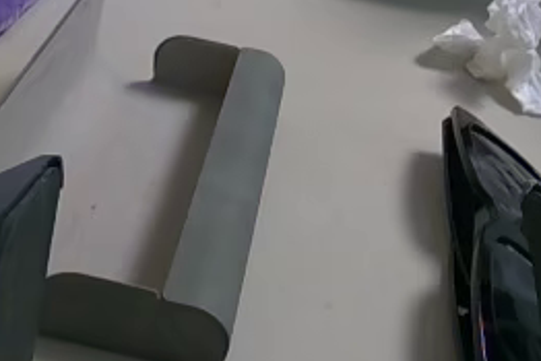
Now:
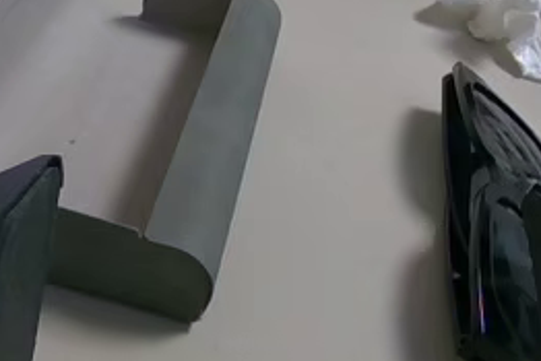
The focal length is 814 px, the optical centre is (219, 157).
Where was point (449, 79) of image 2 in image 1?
[447, 123]
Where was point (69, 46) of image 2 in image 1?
[85, 115]
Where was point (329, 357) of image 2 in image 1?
out of view
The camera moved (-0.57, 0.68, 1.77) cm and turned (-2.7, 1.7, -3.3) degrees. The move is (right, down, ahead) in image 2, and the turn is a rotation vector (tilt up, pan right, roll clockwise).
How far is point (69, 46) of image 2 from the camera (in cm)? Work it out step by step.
Same point in image 1: (85, 115)
Lens distortion: small
Corrected for the turn = (85, 115) rotated by (2.7, -1.7, 3.3) degrees = (63, 68)
Disparity in y = 68 - 46 = 22 px
Pixels from centre = 68 - 157 = -89 px
Depth = (focal length * move down - pixels from centre * move ahead) / disparity = (814 * 0.68 - (-89) * 1.77) / 22 = (553.52 - (-157.53)) / 22 = 711.05 / 22 = 32.3 cm
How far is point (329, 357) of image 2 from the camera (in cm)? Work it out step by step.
Same point in image 1: out of view, so can't triangulate
Depth ≈ 23.5 cm
